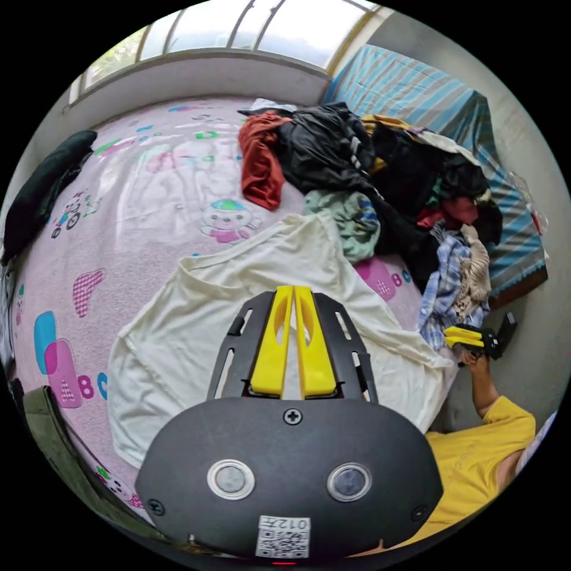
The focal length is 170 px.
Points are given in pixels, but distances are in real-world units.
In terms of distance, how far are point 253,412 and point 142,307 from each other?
40.8 centimetres

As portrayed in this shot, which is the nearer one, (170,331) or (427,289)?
(170,331)

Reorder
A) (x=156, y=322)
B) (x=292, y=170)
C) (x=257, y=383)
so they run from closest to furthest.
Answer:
(x=257, y=383), (x=156, y=322), (x=292, y=170)

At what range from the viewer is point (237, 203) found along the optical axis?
48.8 cm

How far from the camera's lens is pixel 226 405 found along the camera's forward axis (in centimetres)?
4.8

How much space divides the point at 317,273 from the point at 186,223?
0.405 meters

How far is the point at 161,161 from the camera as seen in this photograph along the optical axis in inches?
18.18

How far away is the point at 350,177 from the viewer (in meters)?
0.537

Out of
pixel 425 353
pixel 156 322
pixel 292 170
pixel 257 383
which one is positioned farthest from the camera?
pixel 292 170

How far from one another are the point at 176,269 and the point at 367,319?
542 mm

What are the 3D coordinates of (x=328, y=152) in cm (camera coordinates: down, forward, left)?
(-59.1, 56.6, -18.2)

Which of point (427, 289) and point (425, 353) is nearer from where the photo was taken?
point (425, 353)

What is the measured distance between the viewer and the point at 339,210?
575 mm

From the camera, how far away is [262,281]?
16.23 inches

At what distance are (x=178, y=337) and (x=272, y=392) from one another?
343 mm

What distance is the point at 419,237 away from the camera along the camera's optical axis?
591mm

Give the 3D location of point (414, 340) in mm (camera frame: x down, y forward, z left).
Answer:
(179, 475, -454)

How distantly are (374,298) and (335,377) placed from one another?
1.628 ft

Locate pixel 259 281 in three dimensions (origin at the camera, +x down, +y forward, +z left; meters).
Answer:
(-0.022, 0.411, 0.068)

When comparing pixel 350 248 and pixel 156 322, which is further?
pixel 350 248

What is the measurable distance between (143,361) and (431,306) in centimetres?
96.2

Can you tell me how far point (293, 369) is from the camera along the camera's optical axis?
35.1 cm

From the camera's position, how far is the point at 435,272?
57.8 centimetres
